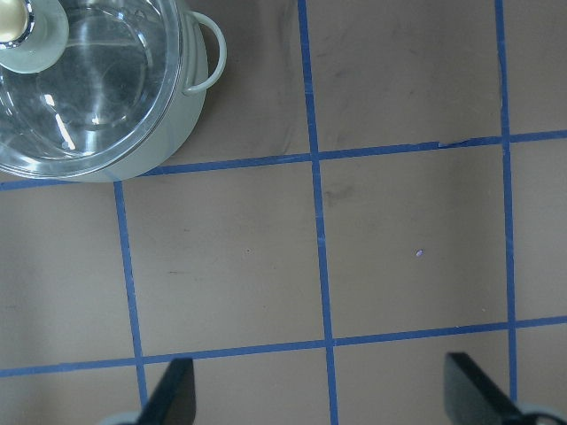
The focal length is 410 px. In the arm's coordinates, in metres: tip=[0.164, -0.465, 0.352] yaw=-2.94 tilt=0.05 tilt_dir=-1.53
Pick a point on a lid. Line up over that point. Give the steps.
Lid: pixel (89, 66)
Spot straight below the gripper: (294, 246)
Gap right in the image ~ -0.214 m
Gap up in the image ~ 0.203 m
Image right, in the arm's axes = (cos(yaw), sin(yaw)) = (cos(-2.94), sin(-2.94)) = (-0.980, -0.200)
Image up, in the arm's axes = (-sin(yaw), cos(yaw)) = (0.200, -0.980)
Move = gap right * image right + gap up * image up = -0.214 * (-0.980, -0.200) + 0.203 * (0.200, -0.980) = (0.250, -0.156) m
Goal = tip + move = (0.164, -0.465) + (0.250, -0.156) = (0.414, -0.621) m
Length of the move = sqrt(0.250**2 + (-0.156)**2) = 0.295 m
Lined up before the move (within 0.02 m)? 0.295 >= 0.02, so no
